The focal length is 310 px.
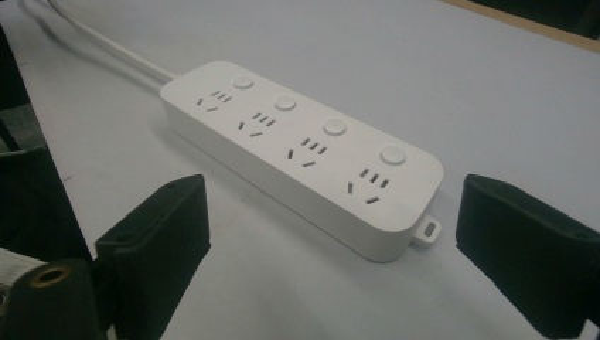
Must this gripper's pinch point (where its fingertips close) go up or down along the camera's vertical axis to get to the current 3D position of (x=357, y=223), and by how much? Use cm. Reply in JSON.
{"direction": "down", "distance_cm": 2.1}

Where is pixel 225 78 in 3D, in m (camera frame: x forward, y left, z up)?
(0.240, 0.058, 0.071)

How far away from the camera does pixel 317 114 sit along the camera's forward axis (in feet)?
0.692

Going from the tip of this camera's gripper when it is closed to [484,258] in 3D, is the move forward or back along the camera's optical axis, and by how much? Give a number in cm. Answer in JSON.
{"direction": "back", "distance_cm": 2.8}

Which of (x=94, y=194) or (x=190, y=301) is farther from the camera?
(x=94, y=194)

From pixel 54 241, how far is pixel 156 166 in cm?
7.9

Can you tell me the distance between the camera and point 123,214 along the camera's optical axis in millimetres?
189

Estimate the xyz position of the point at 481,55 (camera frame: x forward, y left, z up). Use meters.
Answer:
(0.339, -0.202, 0.126)

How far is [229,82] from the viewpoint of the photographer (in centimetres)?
23.6

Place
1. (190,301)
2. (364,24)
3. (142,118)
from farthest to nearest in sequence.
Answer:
(364,24)
(142,118)
(190,301)

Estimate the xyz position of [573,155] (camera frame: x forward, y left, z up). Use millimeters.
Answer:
(233, -209, 11)

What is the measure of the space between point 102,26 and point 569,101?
1.687 ft

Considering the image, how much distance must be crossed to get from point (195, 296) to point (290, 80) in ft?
0.699

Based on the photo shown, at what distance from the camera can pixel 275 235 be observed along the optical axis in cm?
18.1

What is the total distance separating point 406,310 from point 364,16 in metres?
0.381

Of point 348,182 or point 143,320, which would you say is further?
point 348,182

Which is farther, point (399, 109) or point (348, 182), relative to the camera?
point (399, 109)

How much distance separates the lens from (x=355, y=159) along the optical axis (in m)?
0.181

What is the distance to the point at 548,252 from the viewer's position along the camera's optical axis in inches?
2.65

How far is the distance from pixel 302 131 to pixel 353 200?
0.061 m

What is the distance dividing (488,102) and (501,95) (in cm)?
2.1

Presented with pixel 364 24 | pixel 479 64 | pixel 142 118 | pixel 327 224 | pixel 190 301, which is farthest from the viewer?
pixel 364 24

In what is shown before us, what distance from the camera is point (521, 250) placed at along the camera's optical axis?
2.88 inches

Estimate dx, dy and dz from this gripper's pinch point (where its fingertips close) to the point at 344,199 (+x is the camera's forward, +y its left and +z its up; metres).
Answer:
(0.049, -0.015, -0.009)

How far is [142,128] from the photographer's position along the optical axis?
24.5cm

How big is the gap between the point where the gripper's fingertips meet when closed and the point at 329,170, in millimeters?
63

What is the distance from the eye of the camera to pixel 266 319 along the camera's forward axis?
14.9cm
